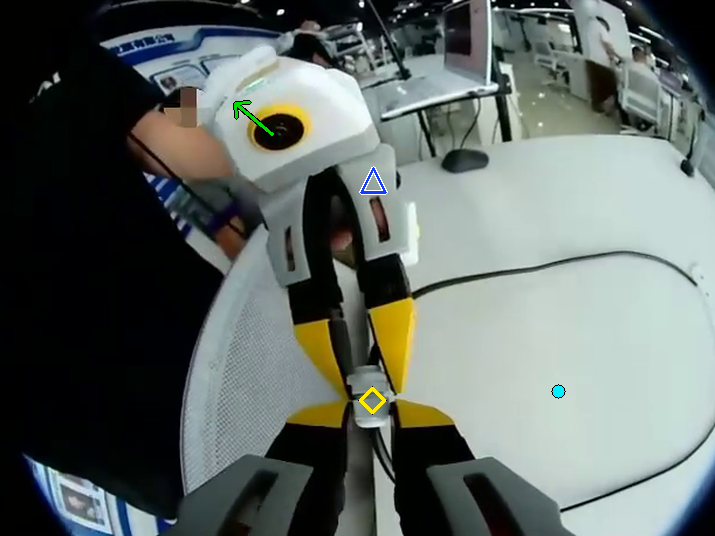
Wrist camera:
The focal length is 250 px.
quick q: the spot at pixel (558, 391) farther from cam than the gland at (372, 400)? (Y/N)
Y

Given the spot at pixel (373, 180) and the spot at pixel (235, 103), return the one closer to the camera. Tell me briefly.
It's the spot at pixel (235, 103).

